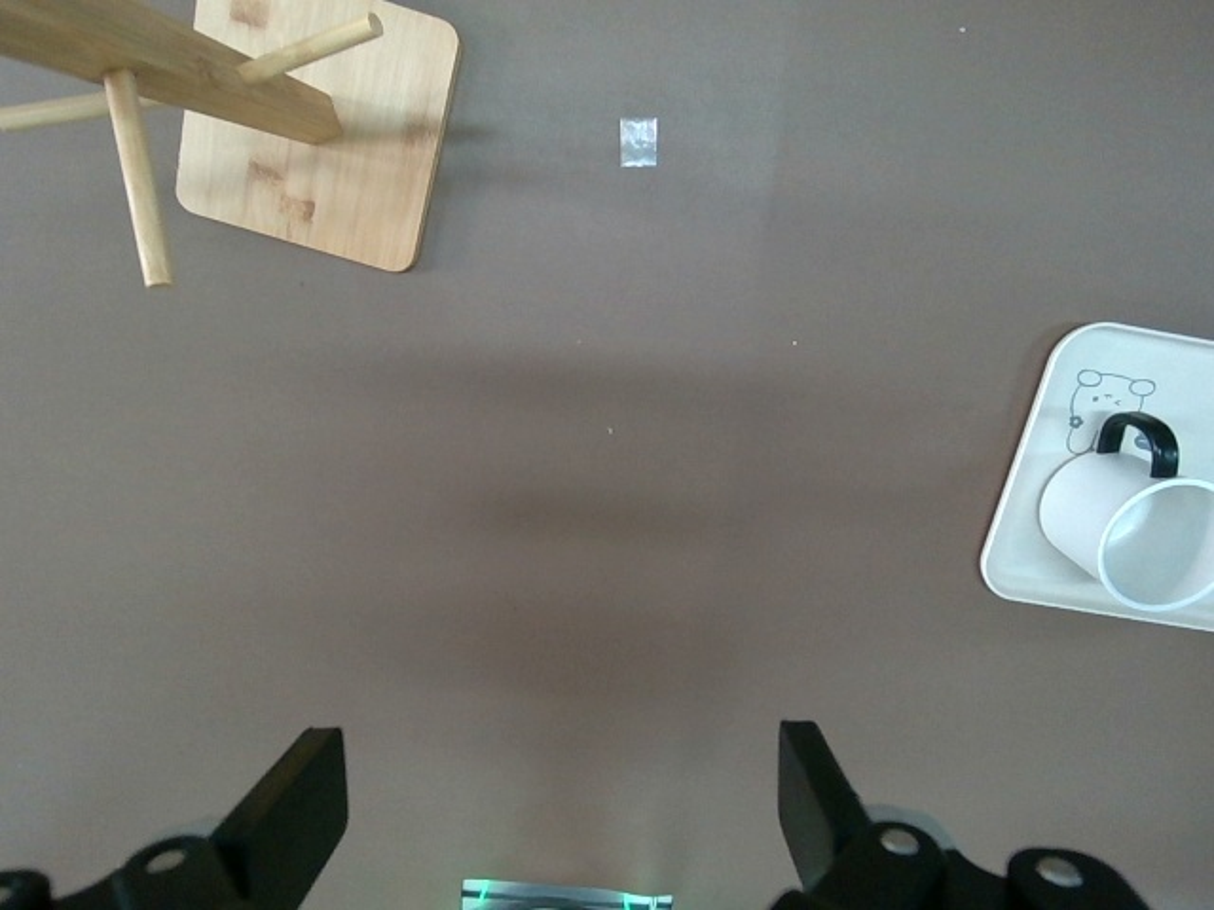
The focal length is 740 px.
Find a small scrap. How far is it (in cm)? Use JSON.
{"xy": [640, 143], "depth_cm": 48.5}
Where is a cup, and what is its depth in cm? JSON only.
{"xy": [1129, 541], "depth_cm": 56.7}
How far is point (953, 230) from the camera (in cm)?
50.2
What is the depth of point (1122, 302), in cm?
51.7
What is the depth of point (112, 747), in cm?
62.5
